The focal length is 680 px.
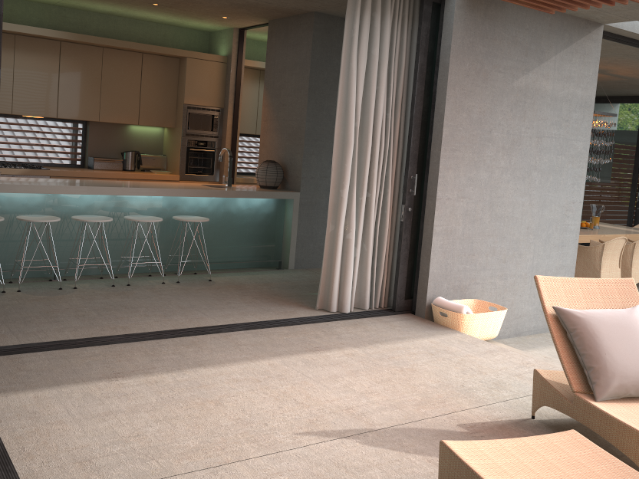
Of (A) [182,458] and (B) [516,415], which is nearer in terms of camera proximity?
(A) [182,458]

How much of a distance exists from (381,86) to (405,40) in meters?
0.50

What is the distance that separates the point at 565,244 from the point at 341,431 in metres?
4.48

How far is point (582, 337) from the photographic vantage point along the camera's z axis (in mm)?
3786

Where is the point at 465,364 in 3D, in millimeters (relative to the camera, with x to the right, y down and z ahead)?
(1048, 897, 4968)

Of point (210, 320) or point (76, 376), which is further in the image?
point (210, 320)

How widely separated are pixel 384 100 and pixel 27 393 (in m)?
3.78

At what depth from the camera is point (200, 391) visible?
4.01m

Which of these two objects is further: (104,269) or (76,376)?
(104,269)

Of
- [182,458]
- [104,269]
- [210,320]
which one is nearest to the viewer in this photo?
[182,458]

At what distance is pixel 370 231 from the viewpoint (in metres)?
6.11

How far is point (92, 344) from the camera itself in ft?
15.2

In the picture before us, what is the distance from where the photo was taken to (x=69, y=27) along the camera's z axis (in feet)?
27.9

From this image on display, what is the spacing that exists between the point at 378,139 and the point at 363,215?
69cm

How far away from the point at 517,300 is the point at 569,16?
2881mm

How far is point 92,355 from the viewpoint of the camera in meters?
4.46

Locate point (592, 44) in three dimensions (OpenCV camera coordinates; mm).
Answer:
(2827, -2019, 6994)

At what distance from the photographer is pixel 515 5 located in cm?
623

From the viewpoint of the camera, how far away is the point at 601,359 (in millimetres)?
3702

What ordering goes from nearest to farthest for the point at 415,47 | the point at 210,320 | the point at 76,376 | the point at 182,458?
the point at 182,458
the point at 76,376
the point at 210,320
the point at 415,47

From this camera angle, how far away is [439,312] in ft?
20.0

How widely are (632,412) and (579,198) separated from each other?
13.6ft

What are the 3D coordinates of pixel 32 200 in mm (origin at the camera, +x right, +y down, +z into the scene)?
(-2682, -366, 6260)
